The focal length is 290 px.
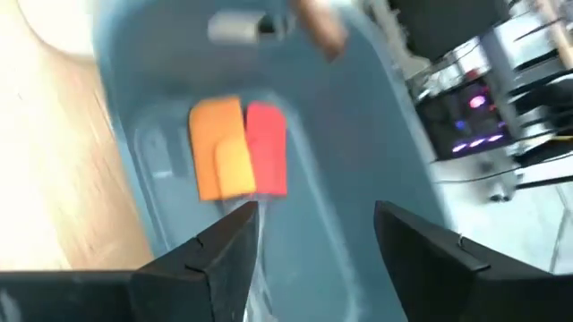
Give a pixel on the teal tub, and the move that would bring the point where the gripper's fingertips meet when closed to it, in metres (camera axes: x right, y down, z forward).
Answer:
(376,116), offset (0.041, -0.046, 0.060)

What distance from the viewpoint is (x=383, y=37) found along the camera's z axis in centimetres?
200.5

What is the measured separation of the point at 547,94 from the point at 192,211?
2.612 m

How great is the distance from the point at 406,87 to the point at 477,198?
111.7 centimetres

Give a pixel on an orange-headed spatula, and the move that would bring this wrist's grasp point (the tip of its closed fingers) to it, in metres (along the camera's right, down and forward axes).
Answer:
[219, 147], offset (-0.049, -0.028, 0.055)

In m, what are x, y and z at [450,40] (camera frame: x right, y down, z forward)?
(1.009, -0.766, 1.791)

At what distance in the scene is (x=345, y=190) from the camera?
0.658ft

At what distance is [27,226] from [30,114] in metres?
0.050

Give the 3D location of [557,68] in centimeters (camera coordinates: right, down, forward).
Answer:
(162.5, -57.8, 174.2)

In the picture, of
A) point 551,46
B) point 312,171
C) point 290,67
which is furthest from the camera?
point 551,46

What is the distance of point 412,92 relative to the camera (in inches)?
81.81

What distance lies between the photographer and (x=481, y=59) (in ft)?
6.226

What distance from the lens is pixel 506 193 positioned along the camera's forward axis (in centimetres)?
242.9

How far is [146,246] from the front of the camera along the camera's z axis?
14.4cm

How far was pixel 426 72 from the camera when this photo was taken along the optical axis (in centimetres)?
199.3

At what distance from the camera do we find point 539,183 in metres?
2.579

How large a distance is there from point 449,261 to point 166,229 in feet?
0.429

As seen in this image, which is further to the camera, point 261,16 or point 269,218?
point 269,218

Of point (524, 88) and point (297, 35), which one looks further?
point (524, 88)
